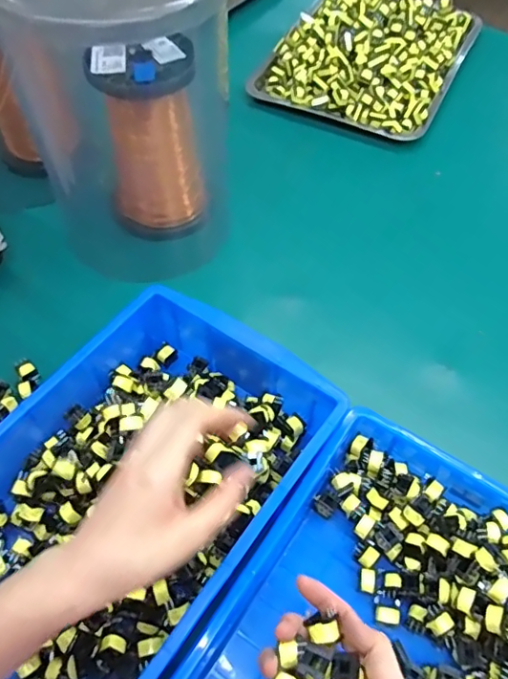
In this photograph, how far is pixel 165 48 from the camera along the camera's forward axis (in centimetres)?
59.2

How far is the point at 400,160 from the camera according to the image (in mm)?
794

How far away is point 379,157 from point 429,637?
0.633m

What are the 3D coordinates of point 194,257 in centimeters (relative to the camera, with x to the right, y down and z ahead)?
(-7.6, -10.4, 69.2)

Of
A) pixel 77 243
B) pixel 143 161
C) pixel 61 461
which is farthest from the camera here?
pixel 77 243

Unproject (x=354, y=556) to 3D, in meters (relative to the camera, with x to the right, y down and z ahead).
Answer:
(0.088, 0.190, 0.460)

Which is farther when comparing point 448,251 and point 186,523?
point 448,251

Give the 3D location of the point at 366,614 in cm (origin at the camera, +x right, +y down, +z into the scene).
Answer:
(9.4, 22.9, 43.6)

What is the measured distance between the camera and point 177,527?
31.5cm

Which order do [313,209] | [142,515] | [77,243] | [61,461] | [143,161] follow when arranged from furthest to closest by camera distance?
1. [313,209]
2. [77,243]
3. [143,161]
4. [61,461]
5. [142,515]

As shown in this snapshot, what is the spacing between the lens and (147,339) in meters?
0.569

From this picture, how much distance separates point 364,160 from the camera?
805 mm

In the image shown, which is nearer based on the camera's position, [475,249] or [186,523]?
[186,523]

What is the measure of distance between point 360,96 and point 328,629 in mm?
723

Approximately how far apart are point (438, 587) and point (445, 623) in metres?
0.025

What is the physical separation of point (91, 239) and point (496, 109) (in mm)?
628

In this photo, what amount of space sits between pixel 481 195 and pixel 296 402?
1.483ft

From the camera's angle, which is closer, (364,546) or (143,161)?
(364,546)

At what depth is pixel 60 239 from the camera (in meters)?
0.722

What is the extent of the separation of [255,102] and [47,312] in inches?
18.13

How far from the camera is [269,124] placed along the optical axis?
33.22 inches

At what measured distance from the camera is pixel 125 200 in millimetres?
686

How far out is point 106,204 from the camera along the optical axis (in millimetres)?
710
